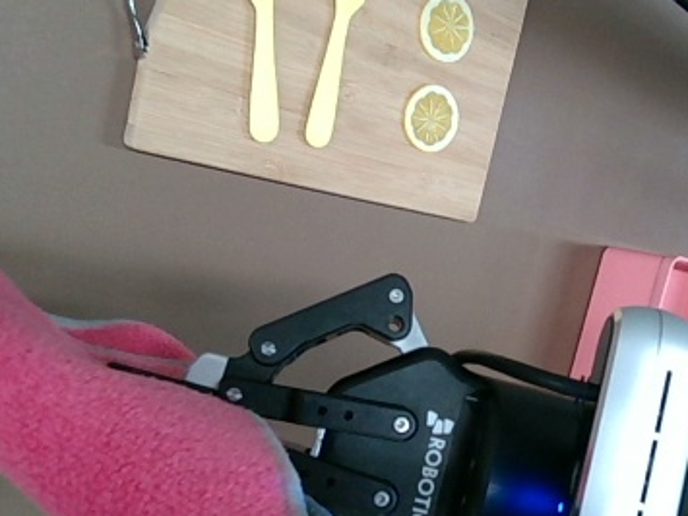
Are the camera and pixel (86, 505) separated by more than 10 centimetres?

yes

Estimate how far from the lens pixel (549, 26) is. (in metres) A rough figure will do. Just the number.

0.78

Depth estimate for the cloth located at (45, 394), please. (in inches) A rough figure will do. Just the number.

9

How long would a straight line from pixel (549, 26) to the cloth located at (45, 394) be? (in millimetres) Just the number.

696

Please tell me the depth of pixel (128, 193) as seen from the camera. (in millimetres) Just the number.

570

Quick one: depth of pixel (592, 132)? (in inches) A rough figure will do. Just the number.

34

